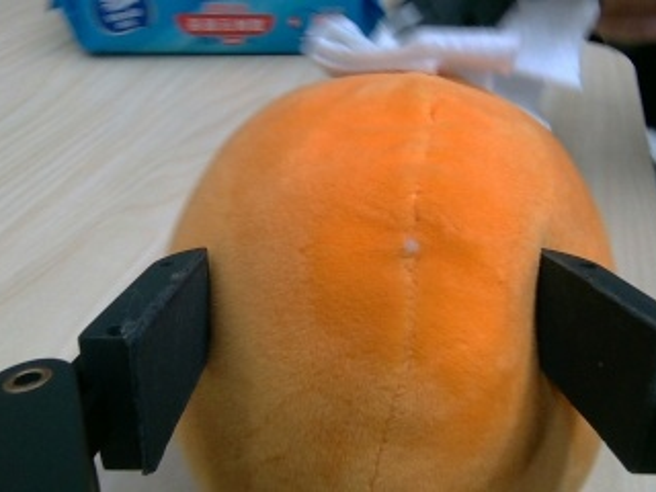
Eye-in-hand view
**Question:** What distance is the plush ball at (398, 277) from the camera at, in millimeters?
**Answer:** It's about 78 millimeters away.

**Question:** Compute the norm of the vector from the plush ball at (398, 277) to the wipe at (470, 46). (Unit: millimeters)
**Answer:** They're about 83 millimeters apart.

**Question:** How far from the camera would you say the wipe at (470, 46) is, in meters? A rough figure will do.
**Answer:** 0.12 meters from the camera.

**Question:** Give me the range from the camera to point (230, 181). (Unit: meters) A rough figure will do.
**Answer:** Its depth is about 0.10 meters.

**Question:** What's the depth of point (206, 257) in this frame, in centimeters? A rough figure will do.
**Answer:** 9 centimeters, roughly.

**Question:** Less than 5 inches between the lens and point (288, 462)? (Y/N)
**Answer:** Y

